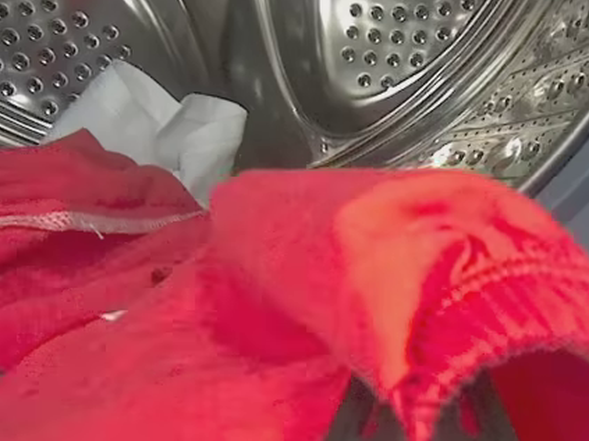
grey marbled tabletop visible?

No

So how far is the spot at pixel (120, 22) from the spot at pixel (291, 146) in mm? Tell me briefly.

approx 134 millimeters

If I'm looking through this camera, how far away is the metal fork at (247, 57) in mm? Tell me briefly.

I don't see the metal fork anywhere in the frame.

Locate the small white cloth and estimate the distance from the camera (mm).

(153, 123), 379 millimeters

